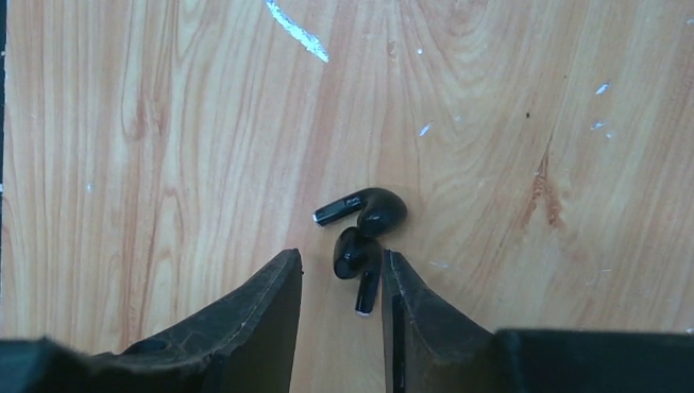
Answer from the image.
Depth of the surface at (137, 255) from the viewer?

about 17.8cm

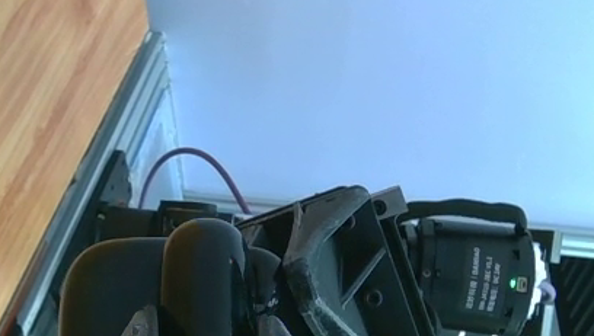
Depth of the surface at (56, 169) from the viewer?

about 53.4cm

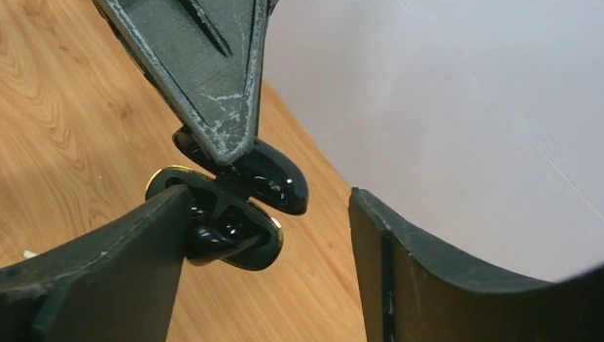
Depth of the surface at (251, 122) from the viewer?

about 13.3cm

